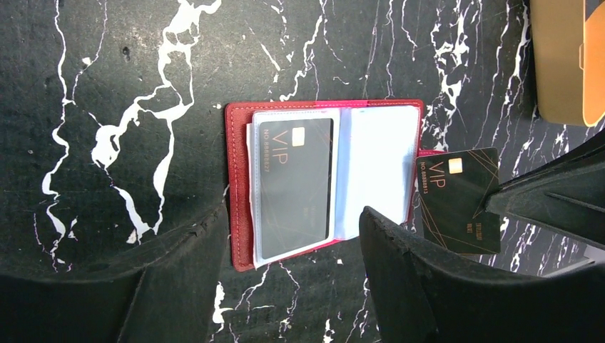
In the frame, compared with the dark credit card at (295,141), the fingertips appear lower.
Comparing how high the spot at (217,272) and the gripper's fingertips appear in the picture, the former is lower.
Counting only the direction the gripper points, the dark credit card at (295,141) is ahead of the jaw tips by 51 mm.
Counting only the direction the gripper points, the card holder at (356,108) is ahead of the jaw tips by 82 mm.
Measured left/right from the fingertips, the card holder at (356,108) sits 42 mm to the right.
